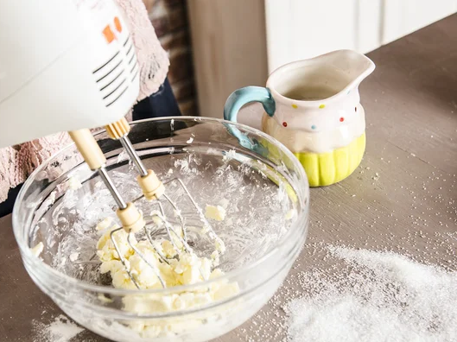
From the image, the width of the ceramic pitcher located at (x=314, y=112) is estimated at 11.0cm.
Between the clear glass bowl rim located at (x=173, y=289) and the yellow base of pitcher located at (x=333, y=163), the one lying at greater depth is the yellow base of pitcher.
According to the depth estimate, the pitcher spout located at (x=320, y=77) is 84.0cm from the camera.
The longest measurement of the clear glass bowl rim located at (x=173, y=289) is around 22.5cm.
